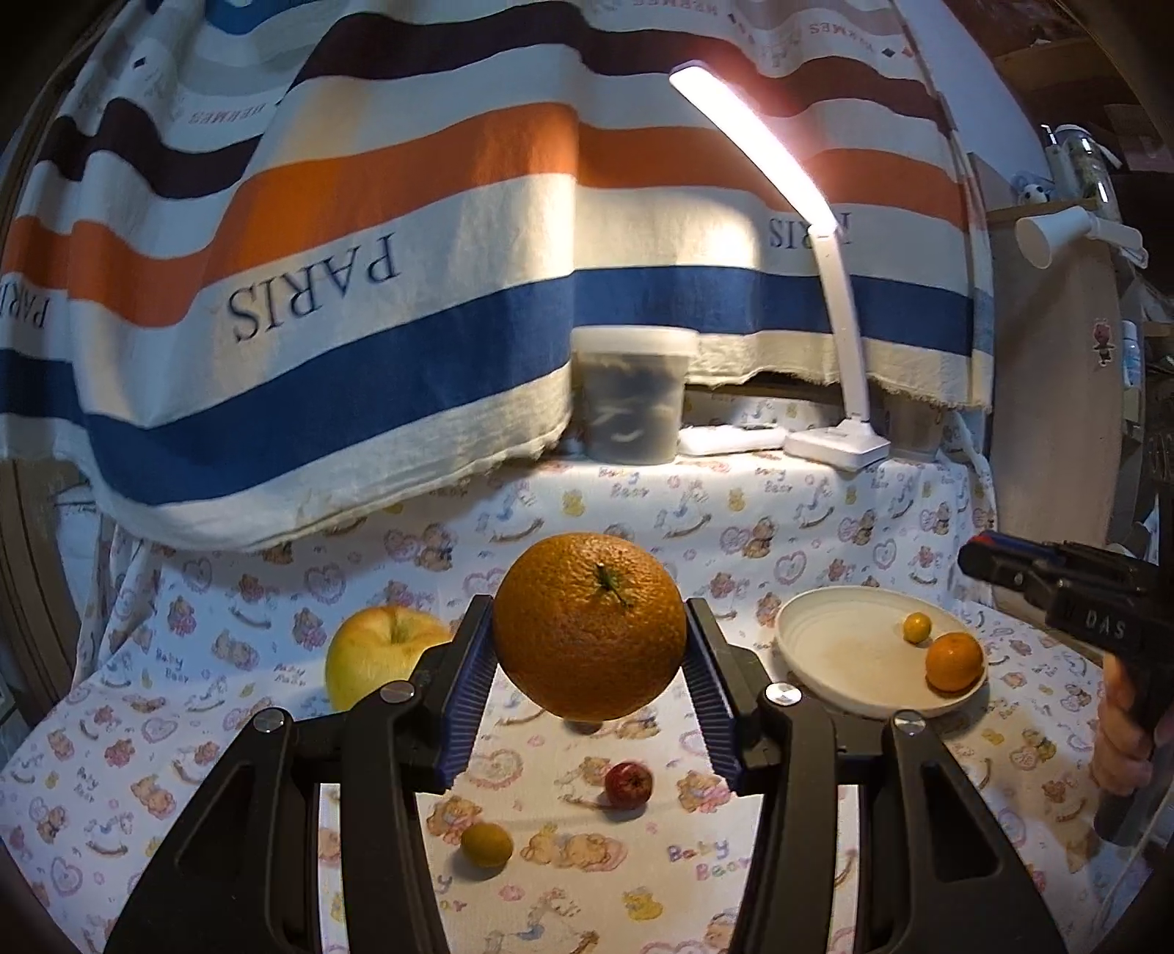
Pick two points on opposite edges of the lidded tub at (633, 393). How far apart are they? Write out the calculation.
Real size ≈ 10.6 cm
Edge pixels: (632, 464), (636, 326)
Size in the image = √((636 - 632)² + (464 - 326)²) = 138 px
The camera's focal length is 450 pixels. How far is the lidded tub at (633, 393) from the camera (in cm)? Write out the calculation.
Depth = focal length · real size / size in the image = 450 · 10.6 / 138 = 34.6 cm
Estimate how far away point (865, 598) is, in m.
0.368
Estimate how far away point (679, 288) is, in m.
0.368
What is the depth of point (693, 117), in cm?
29.8
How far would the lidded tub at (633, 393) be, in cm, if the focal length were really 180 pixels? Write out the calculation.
Depth = focal length · real size / size in the image = 180 · 10.6 / 138 = 13.8 cm
